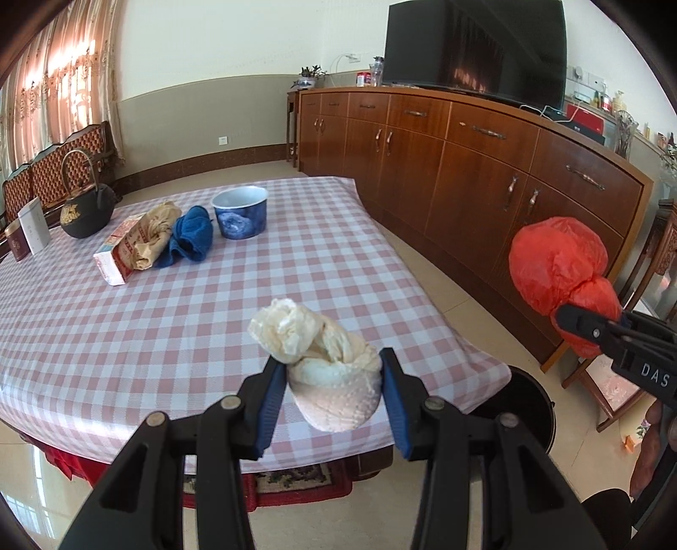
Of the pale crumpled wad at (322, 360) and the spot at (300, 81), the one sitting further away is the spot at (300, 81).
The direct distance between the spot at (306, 359) and the pale crumpled wad at (322, 360) works out to 6 millimetres.
The spot at (378, 171) appears at a camera distance of 1272 millimetres.
Seen from the camera, the spot at (306, 359) lies at a depth of 102 millimetres.
In this photo, of the spot at (293, 236) and the spot at (445, 253), the more distant one is the spot at (445, 253).
Along the camera's viewing axis, the spot at (482, 358) is 215 millimetres out.
In camera coordinates, the spot at (240, 316) has a depth of 228 millimetres.
